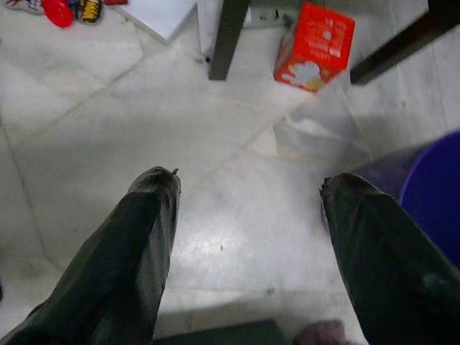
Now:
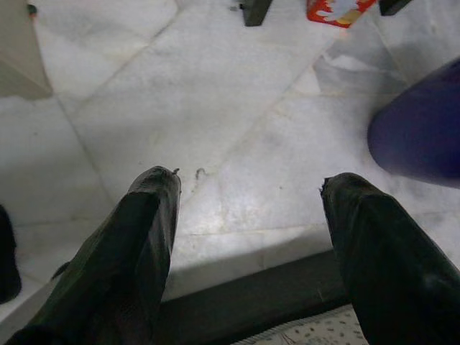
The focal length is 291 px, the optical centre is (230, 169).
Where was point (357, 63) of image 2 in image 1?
[320, 129]
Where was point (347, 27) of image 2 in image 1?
[314, 92]
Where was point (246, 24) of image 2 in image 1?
[210, 78]
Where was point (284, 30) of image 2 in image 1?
[248, 88]
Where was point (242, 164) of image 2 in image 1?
[184, 219]
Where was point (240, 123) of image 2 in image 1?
[188, 176]
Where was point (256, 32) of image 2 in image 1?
[218, 86]
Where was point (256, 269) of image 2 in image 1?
[182, 331]
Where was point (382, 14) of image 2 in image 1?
[352, 83]
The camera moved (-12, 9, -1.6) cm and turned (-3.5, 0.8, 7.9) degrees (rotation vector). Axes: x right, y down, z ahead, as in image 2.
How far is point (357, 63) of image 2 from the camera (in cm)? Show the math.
Same point in image 1: (320, 129)
Lens distortion: small
Corrected for the turn = (320, 129) rotated by (3.5, -0.8, -7.9) degrees = (309, 99)
Shift in x = 309 − 357 = -48 px
Pixels from centre = 309 − 230 = 79 px
Depth = (focal length × move right − pixels from centre × move ahead) ÷ shift = (291 × (-12) − 79 × (-1.6)) ÷ (-48) = (-3492 − (-126.4)) ÷ (-48) = -3365.6 ÷ (-48) = 70.1 cm
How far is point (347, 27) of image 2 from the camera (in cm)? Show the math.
Same point in image 1: (314, 92)
Lens distortion: small
Corrected for the turn = (314, 92) rotated by (3.5, -0.8, -7.9) degrees = (298, 62)
Shift in x = 298 − 347 = -49 px
Pixels from centre = 298 − 230 = 68 px
Depth = (focal length × move right − pixels from centre × move ahead) ÷ shift = (291 × (-12) − 68 × (-1.6)) ÷ (-49) = (-3492 − (-108.8)) ÷ (-49) = -3383.2 ÷ (-49) = 69.0 cm
